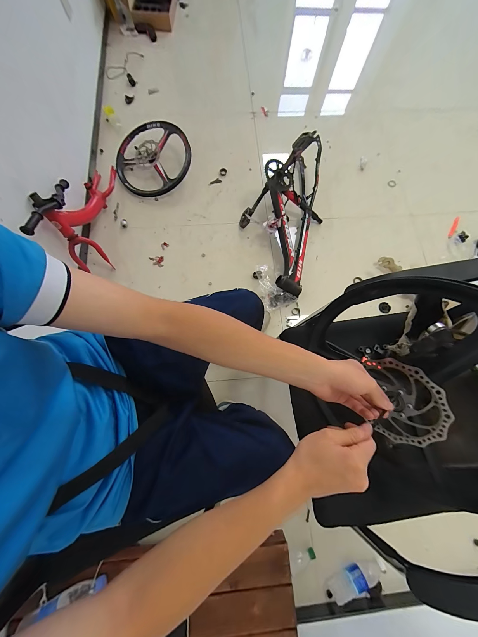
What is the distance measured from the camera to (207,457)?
44.2 cm

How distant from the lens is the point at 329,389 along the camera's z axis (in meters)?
0.342

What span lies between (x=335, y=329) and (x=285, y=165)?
0.964 m

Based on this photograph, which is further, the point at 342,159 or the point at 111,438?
the point at 342,159

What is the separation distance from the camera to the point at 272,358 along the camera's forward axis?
0.334 meters

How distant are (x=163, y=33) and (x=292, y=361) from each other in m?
2.453

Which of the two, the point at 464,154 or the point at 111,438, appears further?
the point at 464,154

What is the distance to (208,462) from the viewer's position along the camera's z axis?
43.7 centimetres

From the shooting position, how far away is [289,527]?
2.930 ft

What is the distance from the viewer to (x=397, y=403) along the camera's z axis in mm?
404

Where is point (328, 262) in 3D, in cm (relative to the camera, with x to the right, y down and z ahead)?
(47.3, -29.4, 122.4)

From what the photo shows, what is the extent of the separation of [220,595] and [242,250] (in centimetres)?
128.6

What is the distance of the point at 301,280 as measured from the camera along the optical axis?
1.139 m

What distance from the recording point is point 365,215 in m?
1.303

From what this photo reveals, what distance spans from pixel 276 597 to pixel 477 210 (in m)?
2.046

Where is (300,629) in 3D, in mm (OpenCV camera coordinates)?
(201, 1012, 752)

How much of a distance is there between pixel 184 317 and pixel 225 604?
3.018 ft

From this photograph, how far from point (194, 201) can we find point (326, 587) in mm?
1792

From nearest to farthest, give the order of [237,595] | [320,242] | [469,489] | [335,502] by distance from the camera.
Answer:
[469,489]
[335,502]
[237,595]
[320,242]

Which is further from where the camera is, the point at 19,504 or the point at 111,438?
the point at 111,438

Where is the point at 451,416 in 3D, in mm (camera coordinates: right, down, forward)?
(316, 146, 344)

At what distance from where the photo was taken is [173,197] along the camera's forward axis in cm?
132.7

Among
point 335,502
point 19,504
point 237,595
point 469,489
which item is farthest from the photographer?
point 237,595
